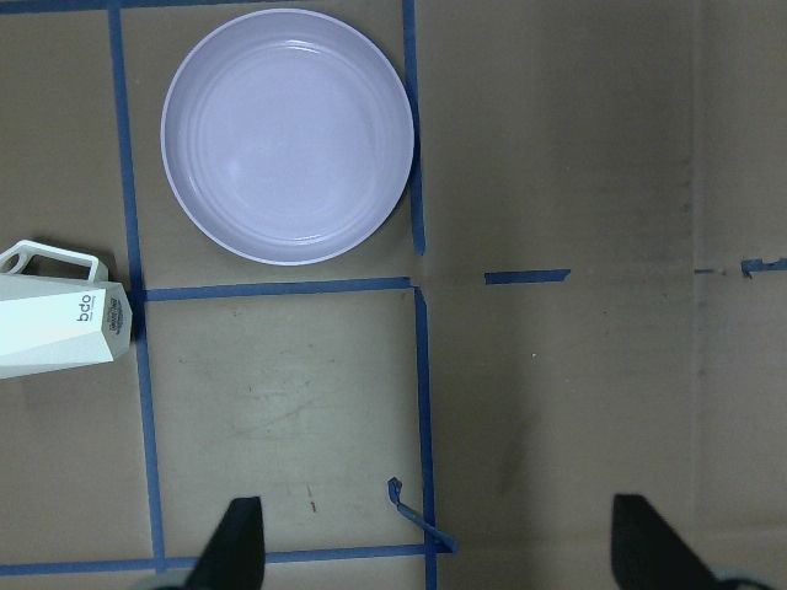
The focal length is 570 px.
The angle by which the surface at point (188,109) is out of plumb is 61 degrees.
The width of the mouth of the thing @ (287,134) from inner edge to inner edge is 19.0 cm.
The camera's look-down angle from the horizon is 85 degrees.
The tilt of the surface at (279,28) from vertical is 53 degrees.
